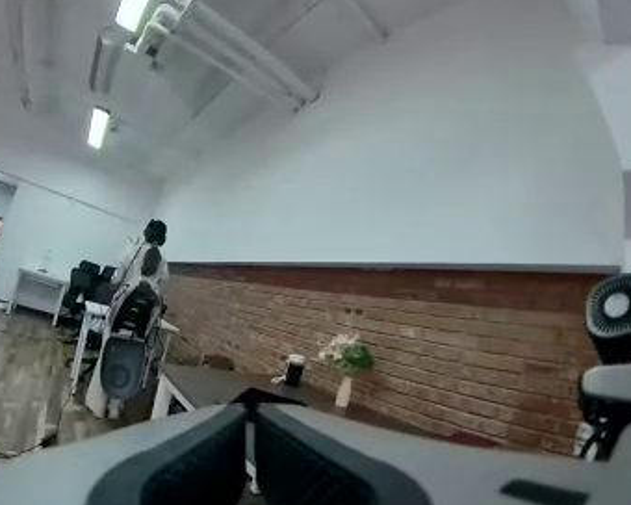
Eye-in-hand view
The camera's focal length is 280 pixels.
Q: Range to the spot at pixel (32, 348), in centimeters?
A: ~194.1cm
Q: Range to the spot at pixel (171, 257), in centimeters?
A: ~322.0cm
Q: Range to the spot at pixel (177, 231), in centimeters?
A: ~340.3cm
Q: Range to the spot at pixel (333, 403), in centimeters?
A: ~119.7cm
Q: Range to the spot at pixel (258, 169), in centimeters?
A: ~240.7cm
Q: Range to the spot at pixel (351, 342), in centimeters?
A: ~121.9cm
